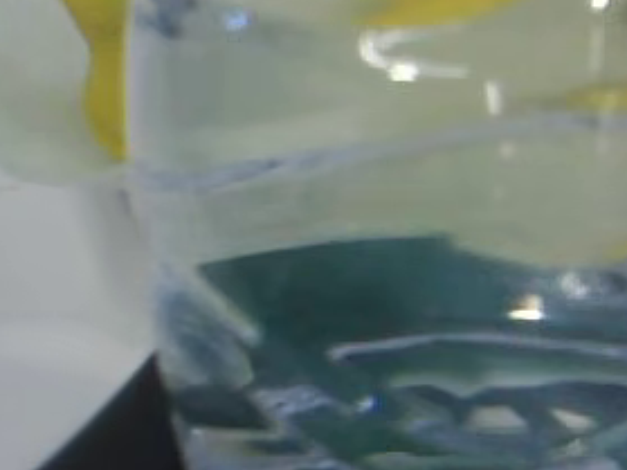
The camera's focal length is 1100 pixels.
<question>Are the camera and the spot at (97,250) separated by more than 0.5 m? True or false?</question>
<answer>false</answer>
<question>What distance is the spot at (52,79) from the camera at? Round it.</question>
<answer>0.23 m</answer>
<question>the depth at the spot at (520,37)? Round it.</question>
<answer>0.29 m</answer>
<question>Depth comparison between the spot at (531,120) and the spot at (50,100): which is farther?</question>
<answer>the spot at (531,120)</answer>
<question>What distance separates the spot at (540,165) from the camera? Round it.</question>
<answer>0.25 m</answer>
